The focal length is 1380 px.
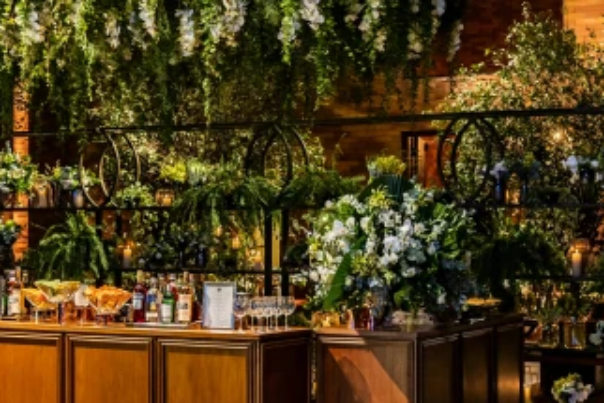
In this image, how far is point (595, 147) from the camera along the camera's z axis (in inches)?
439

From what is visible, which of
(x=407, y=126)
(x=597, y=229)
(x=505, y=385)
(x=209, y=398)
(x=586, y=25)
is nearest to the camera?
(x=209, y=398)

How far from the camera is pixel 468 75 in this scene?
13631mm

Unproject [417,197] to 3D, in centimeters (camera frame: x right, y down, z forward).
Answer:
(60, -2, 725)

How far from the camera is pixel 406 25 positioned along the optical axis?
772cm

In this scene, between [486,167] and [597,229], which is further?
[597,229]

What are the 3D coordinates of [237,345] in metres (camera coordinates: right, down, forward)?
(-0.33, 0.74, 7.04)

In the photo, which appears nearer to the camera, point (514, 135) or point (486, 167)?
point (486, 167)

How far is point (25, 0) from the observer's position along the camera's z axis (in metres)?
8.07

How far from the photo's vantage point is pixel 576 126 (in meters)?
11.5

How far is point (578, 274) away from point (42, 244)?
139 inches

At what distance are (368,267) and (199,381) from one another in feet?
3.51

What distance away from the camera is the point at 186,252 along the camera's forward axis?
8915mm

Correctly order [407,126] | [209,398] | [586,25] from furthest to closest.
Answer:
[407,126], [586,25], [209,398]

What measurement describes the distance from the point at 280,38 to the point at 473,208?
1832 mm

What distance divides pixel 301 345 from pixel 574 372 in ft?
11.3

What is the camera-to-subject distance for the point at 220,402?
7.11 meters

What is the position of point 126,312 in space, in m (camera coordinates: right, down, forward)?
(-0.99, 0.62, 7.70)

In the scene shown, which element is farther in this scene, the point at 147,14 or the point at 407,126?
the point at 407,126

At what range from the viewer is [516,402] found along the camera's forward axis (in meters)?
8.69

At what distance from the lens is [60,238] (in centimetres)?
910

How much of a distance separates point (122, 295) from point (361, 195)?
1.45 m

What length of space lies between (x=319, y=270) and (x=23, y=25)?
2326 millimetres
